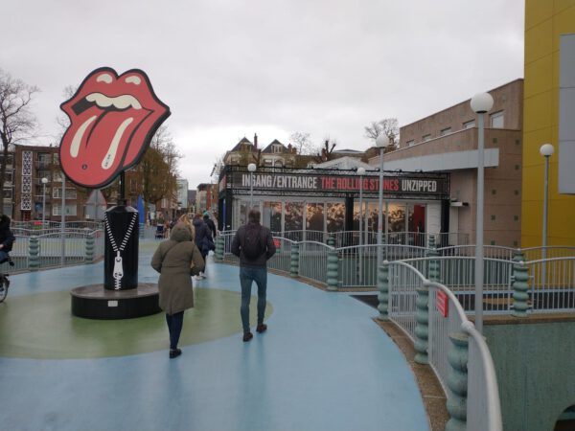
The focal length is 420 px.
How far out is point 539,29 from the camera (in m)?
15.4

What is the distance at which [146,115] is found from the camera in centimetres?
830

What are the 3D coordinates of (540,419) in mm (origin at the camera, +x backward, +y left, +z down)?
(-7922, -4758, 3840)

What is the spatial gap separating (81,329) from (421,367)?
5143 millimetres

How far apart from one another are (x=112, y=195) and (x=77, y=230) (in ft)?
95.3

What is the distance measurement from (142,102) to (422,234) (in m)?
17.1

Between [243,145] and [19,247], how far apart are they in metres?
43.3

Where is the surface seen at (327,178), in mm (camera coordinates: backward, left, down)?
(-20891, -1969, -1826)

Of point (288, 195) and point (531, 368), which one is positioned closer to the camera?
point (531, 368)

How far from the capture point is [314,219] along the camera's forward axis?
70.5 feet

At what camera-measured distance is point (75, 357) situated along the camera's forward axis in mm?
5469

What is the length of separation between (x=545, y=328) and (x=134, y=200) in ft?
175

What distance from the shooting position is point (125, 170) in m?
8.15

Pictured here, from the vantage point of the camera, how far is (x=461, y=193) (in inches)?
869

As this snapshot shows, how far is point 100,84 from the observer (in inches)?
330

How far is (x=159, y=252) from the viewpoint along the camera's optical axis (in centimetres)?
563

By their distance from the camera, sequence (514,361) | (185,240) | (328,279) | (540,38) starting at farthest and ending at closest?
(540,38) > (328,279) > (514,361) > (185,240)

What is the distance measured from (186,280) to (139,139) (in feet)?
12.5

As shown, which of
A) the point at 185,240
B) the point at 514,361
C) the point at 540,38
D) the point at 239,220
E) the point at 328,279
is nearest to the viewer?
the point at 185,240

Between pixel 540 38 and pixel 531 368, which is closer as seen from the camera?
pixel 531 368

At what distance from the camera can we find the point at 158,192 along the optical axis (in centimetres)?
4191

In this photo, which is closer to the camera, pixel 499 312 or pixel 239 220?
pixel 499 312

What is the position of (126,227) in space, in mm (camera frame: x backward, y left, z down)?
(-7965, 3047, 226)
